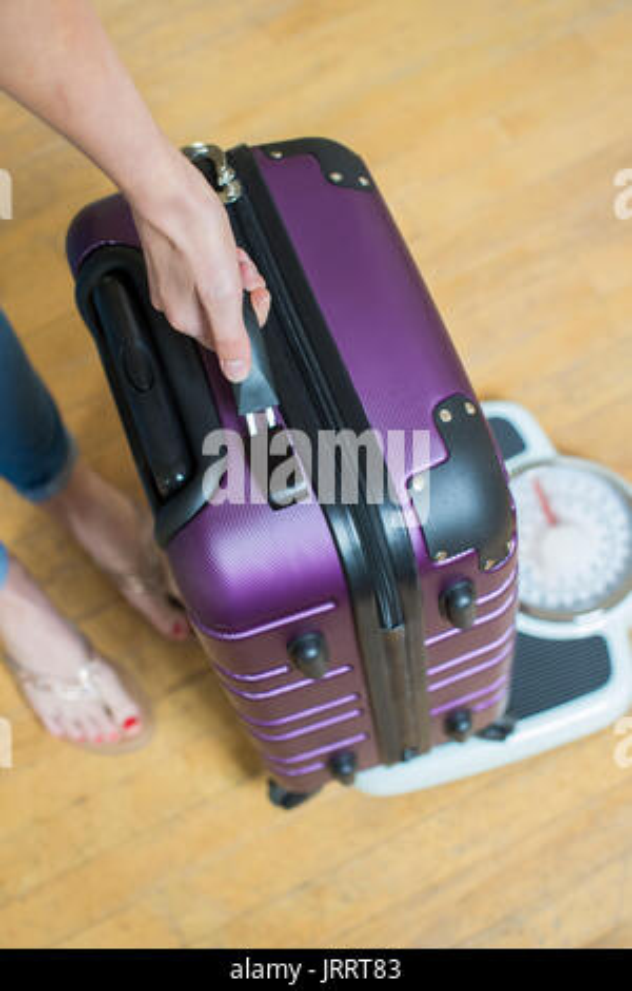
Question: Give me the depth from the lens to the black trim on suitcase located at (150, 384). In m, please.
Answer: Approx. 1.362 m

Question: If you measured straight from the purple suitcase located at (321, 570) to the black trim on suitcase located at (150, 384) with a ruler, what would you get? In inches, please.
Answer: Approx. 8.9 in

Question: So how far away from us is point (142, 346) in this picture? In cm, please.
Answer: Approx. 137.3 cm

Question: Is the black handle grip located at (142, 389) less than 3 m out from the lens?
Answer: Yes

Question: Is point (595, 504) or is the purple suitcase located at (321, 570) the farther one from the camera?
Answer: Point (595, 504)

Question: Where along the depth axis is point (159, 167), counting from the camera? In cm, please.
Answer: Approx. 108.6 cm

